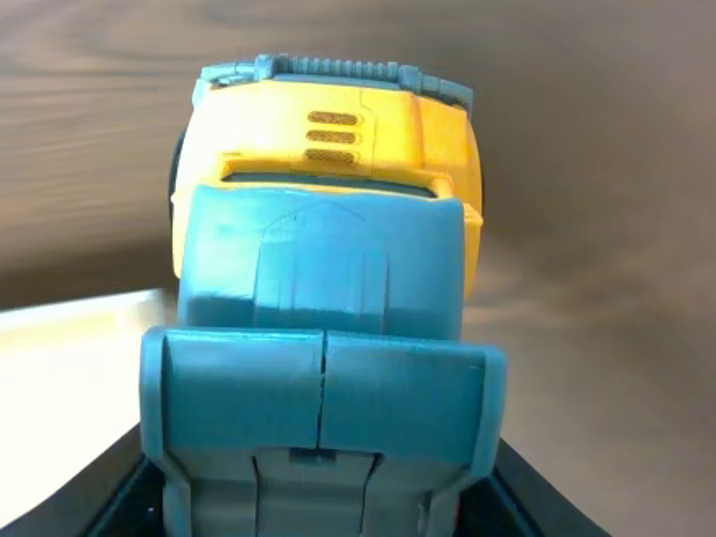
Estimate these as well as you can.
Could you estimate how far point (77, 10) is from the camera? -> 386 millimeters
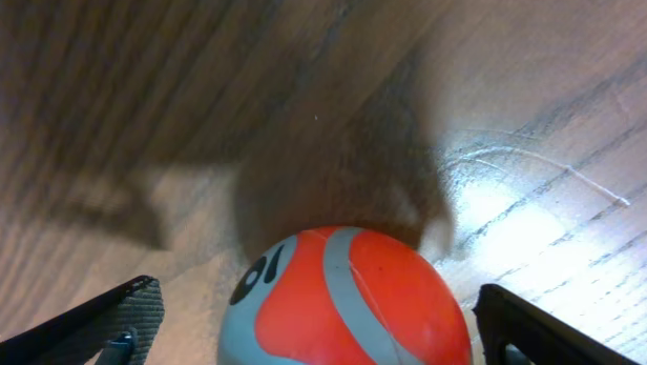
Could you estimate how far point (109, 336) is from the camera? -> 75 millimeters
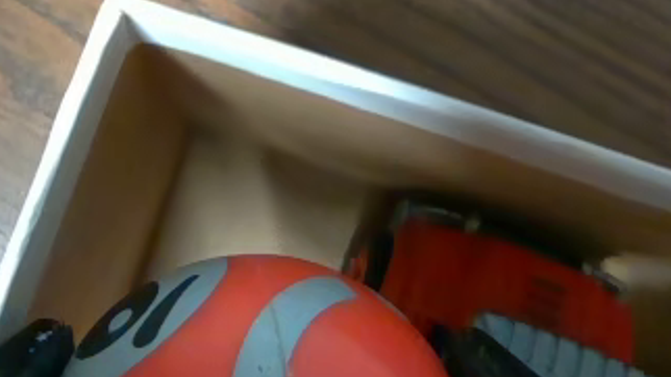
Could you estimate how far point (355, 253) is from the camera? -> 182 millimeters
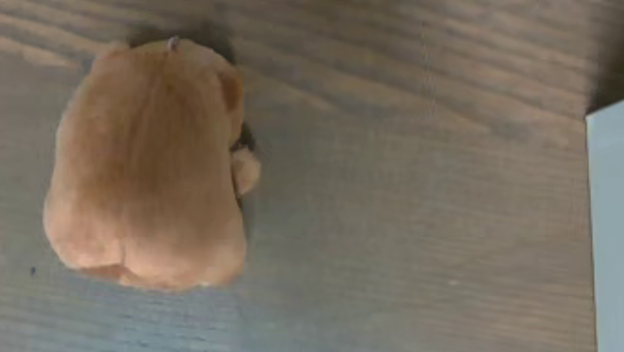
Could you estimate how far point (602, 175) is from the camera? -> 327 millimeters
